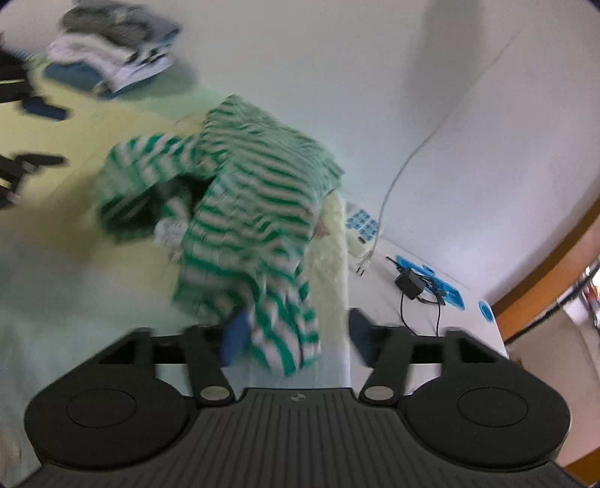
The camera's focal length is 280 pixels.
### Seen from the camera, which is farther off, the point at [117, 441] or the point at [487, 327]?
point at [487, 327]

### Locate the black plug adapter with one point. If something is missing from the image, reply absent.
[410, 283]

